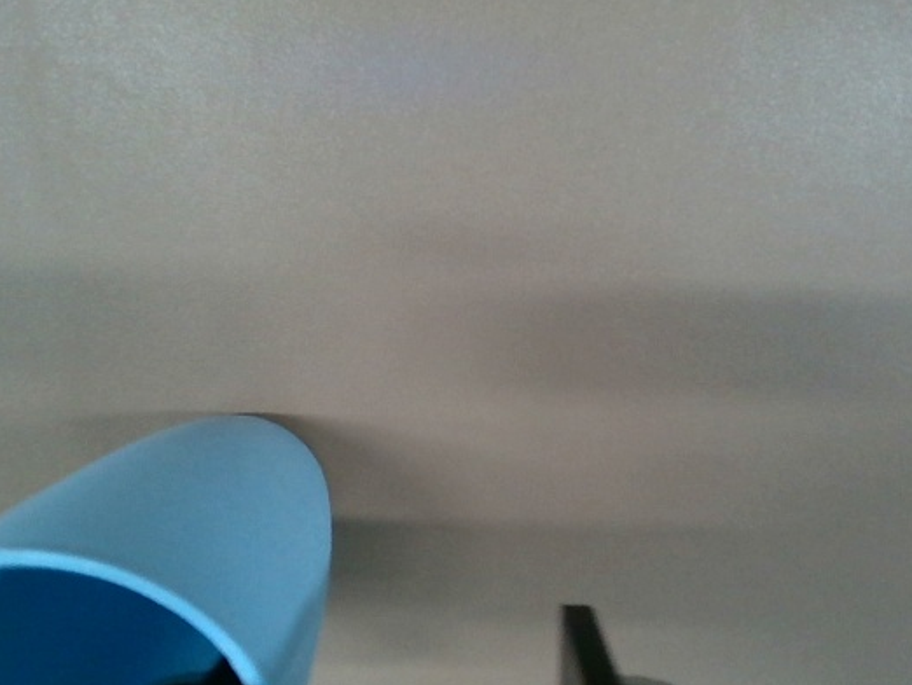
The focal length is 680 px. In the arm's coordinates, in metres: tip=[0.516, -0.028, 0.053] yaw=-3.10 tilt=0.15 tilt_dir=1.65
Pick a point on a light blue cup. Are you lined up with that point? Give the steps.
Light blue cup: pixel (170, 558)
Where the gripper would land: (440, 528)
Offset right in the image ~ -0.041 m
Offset up in the image ~ 0.044 m (measured parallel to the ground, though from here the point appears below the landing spot)
Image right, in the arm's axes = (cos(yaw), sin(yaw)) = (cos(-3.10), sin(-3.10)) = (-0.999, -0.042)
Image up, in the arm's axes = (-sin(yaw), cos(yaw)) = (0.042, -0.999)
Move = offset right * image right + offset up * image up = -0.041 * (-0.999, -0.042) + 0.044 * (0.042, -0.999) = (0.043, -0.042) m
Target = tip + move = (0.516, -0.028) + (0.043, -0.042) = (0.559, -0.070) m
Distance to move = sqrt(0.043**2 + (-0.042)**2) = 0.060 m
Lined up (within 0.02 m)? 0.060 >= 0.02, so no
